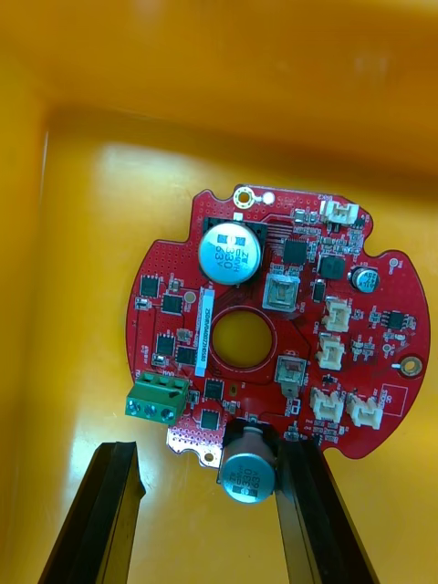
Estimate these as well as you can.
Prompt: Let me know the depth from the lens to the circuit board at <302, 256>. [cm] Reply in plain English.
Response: The circuit board at <302, 256> appears at a camera distance of 10.4 cm.

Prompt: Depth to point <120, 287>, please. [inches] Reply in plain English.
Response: From the lens, point <120, 287> is about 4.5 in away.

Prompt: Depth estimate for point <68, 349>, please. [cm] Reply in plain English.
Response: The range from the camera to point <68, 349> is 11.8 cm.

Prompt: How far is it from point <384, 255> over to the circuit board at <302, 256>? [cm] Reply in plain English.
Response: The distance separating point <384, 255> and the circuit board at <302, 256> is roughly 2.3 cm.

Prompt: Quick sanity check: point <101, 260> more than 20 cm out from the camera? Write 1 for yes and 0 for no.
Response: 0

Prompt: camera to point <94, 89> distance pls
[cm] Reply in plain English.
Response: Relative to the camera, point <94, 89> sits at a depth of 9.8 cm.

